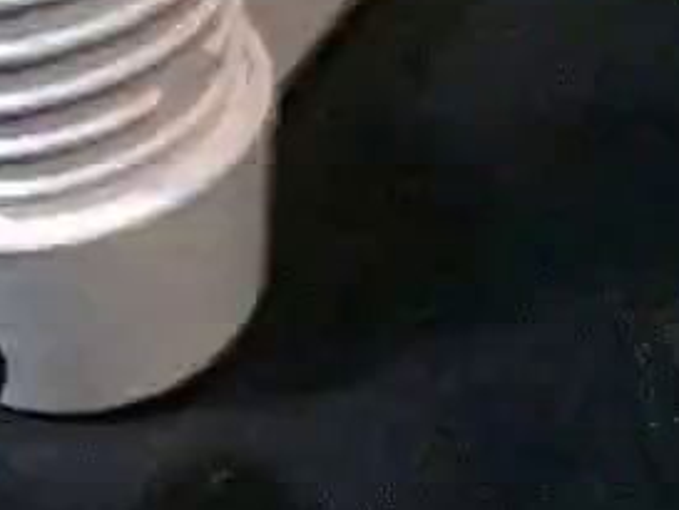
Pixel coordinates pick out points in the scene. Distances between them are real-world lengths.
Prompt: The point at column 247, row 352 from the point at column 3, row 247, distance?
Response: 2 inches

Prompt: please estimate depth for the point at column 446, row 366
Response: 6 inches

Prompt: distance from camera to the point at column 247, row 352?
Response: 6 inches

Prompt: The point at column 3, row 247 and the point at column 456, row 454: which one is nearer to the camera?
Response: the point at column 3, row 247

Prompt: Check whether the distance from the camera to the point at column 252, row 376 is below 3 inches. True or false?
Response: false

